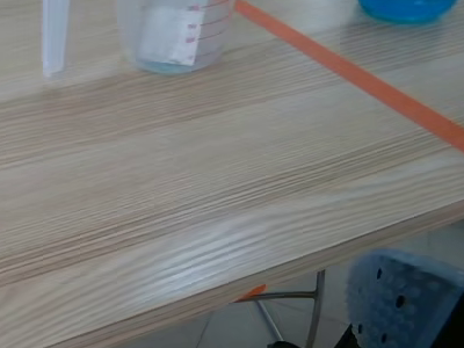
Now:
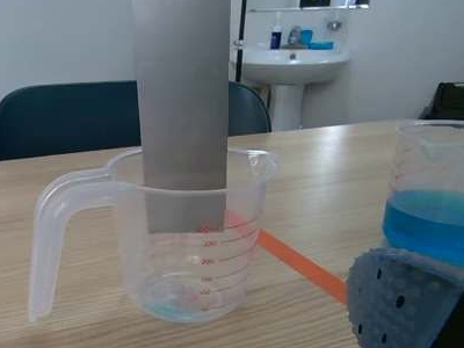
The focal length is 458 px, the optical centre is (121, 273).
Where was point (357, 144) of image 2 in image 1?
out of view
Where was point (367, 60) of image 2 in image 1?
out of view
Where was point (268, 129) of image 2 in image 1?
out of view
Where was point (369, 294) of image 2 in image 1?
on the gripper
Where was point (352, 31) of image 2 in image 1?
out of view
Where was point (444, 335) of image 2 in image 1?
on the gripper
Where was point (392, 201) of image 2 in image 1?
out of view
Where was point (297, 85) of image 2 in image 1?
out of view
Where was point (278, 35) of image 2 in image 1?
out of view
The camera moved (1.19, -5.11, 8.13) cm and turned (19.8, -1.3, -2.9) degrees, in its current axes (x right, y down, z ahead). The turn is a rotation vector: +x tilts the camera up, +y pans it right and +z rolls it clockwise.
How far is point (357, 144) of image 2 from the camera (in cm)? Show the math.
In image 1: out of view, so can't triangulate
Estimated depth ≈ 64.7 cm
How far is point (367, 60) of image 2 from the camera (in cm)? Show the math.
In image 1: out of view, so can't triangulate
Estimated depth ≈ 185.8 cm
